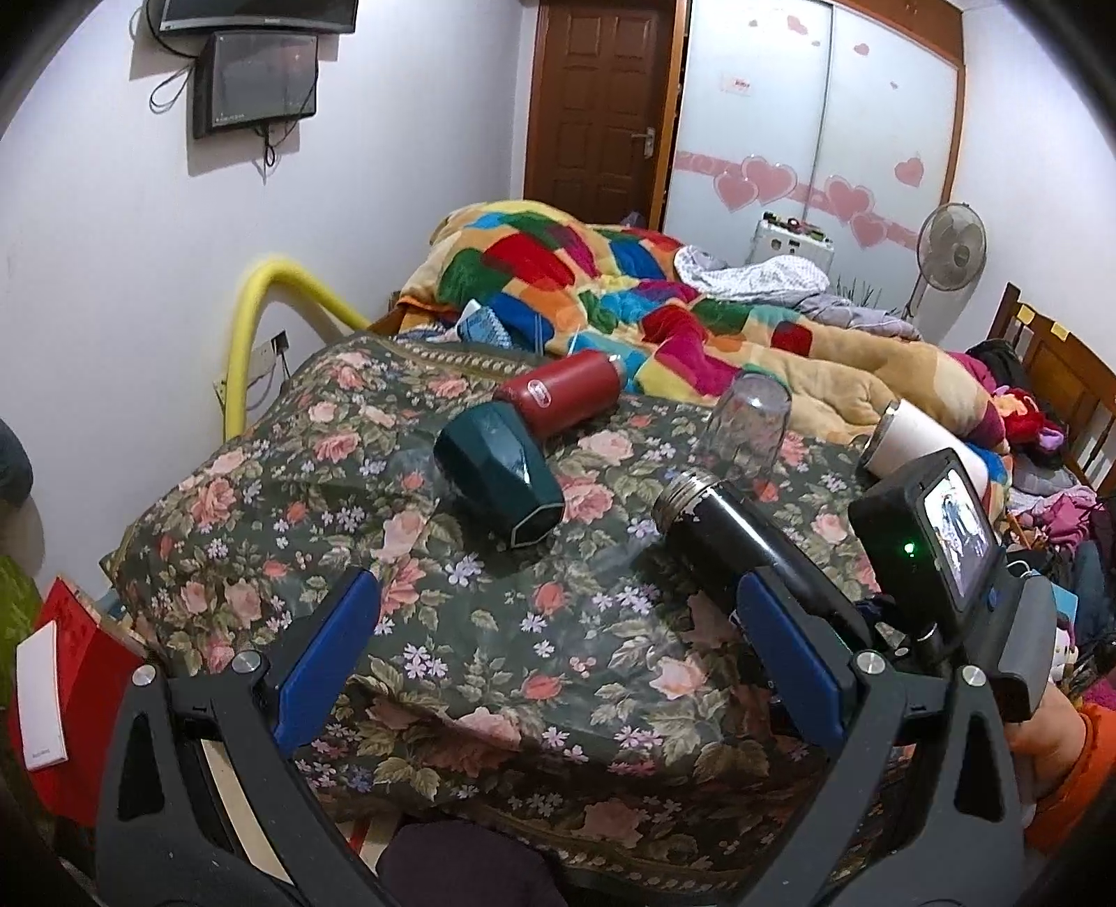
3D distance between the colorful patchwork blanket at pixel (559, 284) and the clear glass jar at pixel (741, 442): 0.530 m
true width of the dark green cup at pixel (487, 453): 0.061 m
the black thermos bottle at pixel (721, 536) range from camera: 0.238 m
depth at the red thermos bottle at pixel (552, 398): 0.348 m
